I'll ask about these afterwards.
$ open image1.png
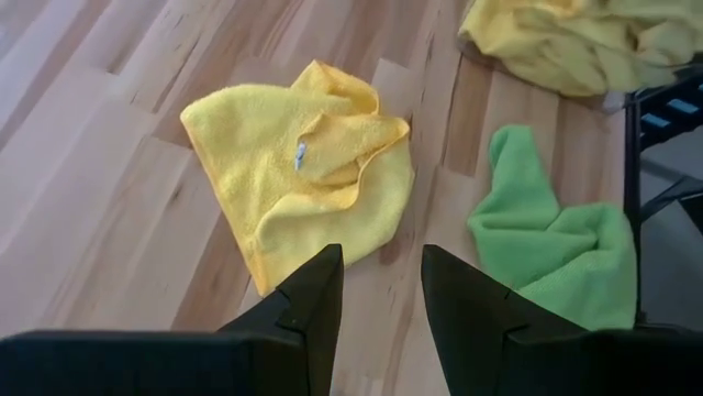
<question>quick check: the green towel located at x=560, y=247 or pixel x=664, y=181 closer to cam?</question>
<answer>green towel located at x=560, y=247</answer>
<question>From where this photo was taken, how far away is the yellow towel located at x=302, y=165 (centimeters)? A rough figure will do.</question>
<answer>31</answer>
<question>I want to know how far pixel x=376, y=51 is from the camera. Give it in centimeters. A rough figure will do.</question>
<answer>39</answer>
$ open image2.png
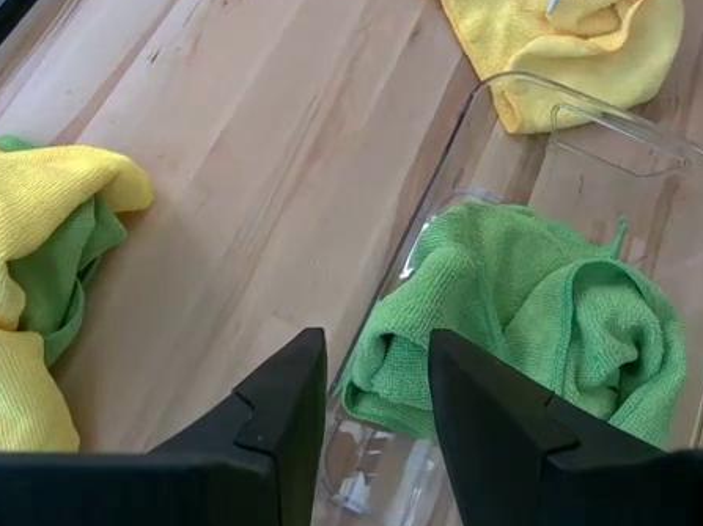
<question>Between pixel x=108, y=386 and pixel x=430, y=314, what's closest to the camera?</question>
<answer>pixel x=430, y=314</answer>
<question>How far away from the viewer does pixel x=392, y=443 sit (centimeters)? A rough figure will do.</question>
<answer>31</answer>
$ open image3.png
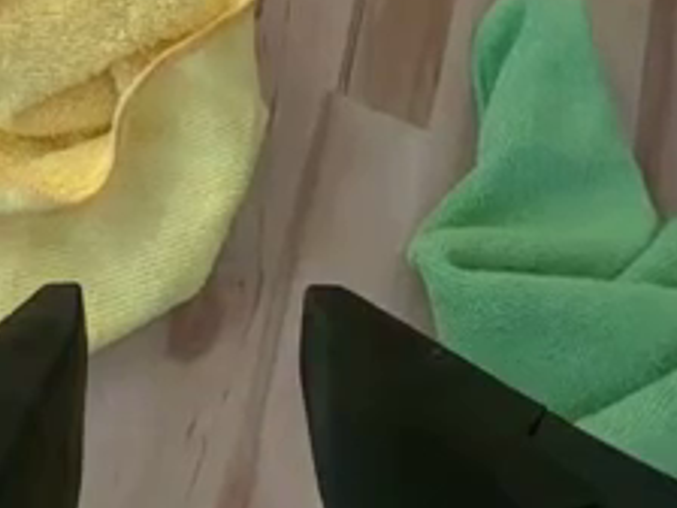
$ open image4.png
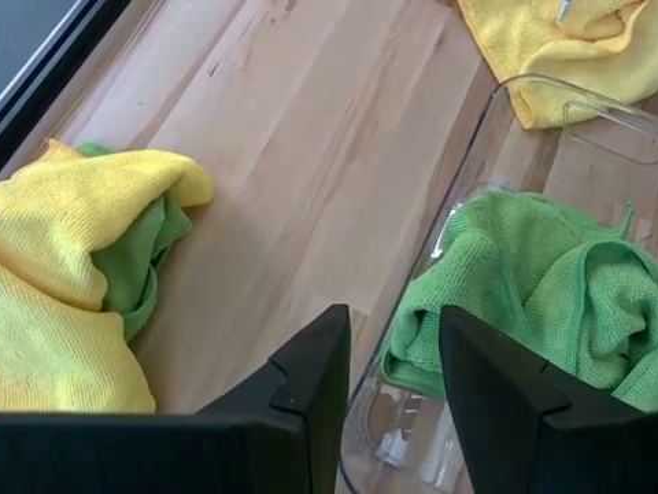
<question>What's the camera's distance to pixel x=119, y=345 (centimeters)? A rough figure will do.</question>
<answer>27</answer>
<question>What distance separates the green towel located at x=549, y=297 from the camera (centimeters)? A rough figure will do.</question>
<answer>25</answer>
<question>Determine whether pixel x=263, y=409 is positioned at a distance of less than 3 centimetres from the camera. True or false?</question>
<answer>False</answer>
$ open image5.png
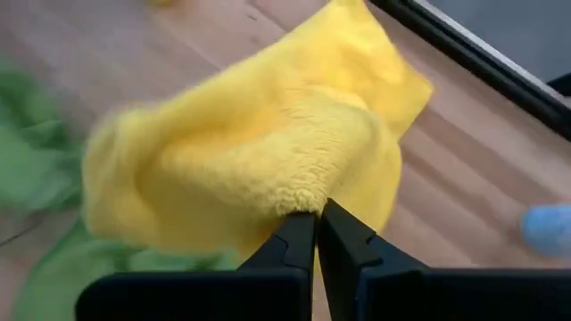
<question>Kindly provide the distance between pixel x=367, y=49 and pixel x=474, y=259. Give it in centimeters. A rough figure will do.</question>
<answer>27</answer>
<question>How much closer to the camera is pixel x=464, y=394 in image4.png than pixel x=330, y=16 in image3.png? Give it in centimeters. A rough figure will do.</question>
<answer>30</answer>
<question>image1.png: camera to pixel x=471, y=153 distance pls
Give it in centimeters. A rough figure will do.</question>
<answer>38</answer>
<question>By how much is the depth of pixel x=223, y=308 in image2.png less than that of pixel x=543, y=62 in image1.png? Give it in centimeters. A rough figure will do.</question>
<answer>6</answer>
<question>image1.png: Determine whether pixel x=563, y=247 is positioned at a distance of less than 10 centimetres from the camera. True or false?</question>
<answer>False</answer>
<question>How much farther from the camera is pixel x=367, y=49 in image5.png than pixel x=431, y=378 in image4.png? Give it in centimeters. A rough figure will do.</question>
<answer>8</answer>
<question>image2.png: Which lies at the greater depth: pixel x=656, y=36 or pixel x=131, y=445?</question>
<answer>pixel x=656, y=36</answer>
